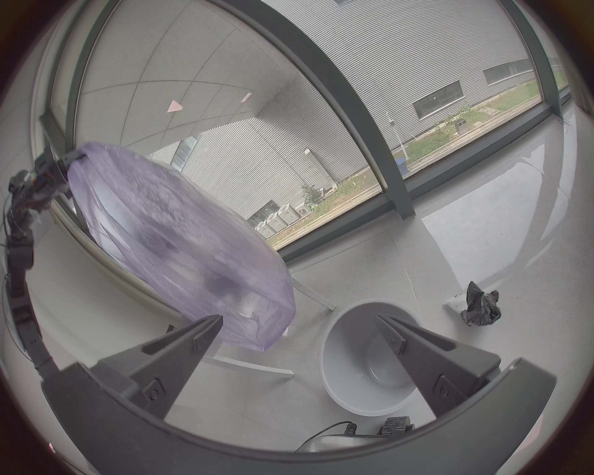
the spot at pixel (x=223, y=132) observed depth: 59 cm
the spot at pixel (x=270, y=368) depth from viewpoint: 49 cm
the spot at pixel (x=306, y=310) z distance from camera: 70 cm
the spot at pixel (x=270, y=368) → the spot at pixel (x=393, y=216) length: 80 cm
